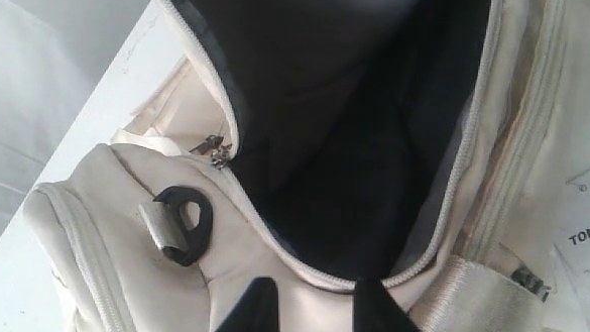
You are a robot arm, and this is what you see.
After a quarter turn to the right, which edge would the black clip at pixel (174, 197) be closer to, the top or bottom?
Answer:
top
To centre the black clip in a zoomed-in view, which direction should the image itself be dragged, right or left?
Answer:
right
